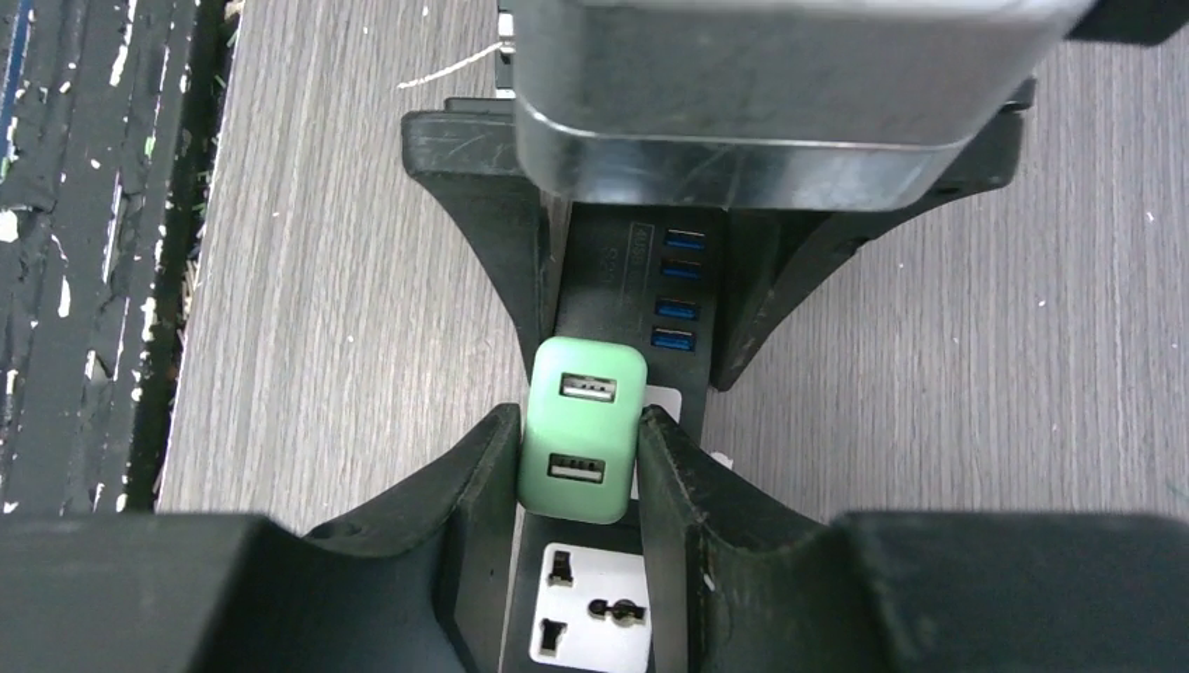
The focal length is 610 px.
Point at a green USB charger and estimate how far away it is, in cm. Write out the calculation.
Position in the image: (583, 379)
Edges: (569, 518), (594, 342)
Apparent size = √((594 - 569)² + (518 - 342)²) = 178 px
Physical size ≈ 3.9 cm
Depth = focal length × physical size / apparent size = 610 × 3.9 / 178 = 13.4 cm
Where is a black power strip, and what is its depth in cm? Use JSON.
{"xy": [610, 281], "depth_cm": 18.1}
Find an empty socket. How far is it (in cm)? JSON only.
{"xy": [589, 624], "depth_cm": 17.1}
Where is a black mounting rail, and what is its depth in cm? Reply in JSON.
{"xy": [84, 253], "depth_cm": 21.1}
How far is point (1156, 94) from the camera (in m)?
0.227
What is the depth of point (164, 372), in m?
0.210
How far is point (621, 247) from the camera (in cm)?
18.1
